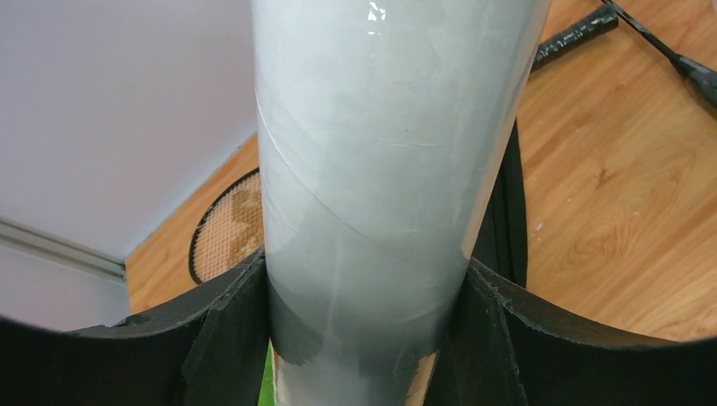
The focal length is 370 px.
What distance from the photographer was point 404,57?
63mm

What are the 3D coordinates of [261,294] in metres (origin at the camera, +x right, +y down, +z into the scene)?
(-0.031, 0.027, 0.111)

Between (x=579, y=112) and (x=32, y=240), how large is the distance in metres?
0.83

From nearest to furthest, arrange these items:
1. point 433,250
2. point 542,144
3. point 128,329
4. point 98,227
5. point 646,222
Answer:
point 128,329, point 433,250, point 646,222, point 542,144, point 98,227

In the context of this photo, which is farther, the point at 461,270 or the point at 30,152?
the point at 30,152

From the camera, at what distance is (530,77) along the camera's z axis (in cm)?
43.8

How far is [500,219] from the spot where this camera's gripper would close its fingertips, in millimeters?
252

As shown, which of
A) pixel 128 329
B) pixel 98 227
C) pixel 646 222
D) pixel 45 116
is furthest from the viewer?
pixel 98 227

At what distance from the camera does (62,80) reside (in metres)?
0.52

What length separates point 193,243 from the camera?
60.6 cm

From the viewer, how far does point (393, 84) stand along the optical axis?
2.57 inches

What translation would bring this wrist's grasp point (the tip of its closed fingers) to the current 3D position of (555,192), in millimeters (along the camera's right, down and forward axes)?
(189, -31, 210)

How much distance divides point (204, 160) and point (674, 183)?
68.7 centimetres

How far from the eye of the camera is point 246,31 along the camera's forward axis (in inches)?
23.76

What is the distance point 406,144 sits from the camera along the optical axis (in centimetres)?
7.1

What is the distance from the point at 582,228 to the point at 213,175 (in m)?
0.60

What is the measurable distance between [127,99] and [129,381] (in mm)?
651

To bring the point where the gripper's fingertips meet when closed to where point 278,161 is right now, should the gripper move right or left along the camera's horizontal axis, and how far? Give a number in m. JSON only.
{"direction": "left", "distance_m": 0.018}

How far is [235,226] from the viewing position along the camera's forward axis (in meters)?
0.57

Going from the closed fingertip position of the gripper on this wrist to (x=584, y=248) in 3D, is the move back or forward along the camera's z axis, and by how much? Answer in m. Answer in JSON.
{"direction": "forward", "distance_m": 0.174}

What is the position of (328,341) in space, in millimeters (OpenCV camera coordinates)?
(-10, 37, 99)

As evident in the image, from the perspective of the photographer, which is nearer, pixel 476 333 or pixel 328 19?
pixel 328 19

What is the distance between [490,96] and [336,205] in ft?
0.12

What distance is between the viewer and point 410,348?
0.335 ft

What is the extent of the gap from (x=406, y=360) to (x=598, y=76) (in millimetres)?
423

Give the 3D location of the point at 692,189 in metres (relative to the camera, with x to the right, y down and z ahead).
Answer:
(0.276, -0.015, 0.305)

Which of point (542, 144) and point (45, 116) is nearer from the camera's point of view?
point (542, 144)
